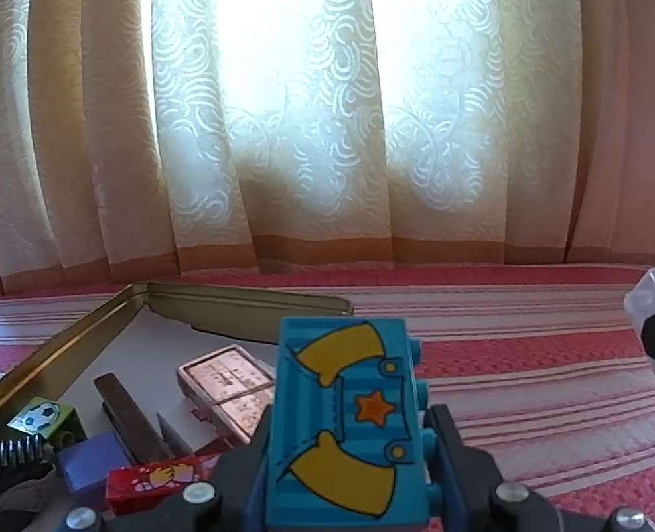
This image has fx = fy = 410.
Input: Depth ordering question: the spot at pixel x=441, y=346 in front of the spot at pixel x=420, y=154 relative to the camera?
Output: Yes.
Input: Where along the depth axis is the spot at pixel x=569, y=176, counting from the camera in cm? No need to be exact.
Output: Depth: 46 centimeters.
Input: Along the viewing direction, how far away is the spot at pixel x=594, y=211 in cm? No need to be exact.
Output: It's roughly 48 centimeters from the lens.
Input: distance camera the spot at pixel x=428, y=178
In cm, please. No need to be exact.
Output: Estimated at 46 centimeters.
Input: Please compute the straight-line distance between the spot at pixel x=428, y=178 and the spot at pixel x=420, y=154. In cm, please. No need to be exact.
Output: Best guess: 3 centimeters.
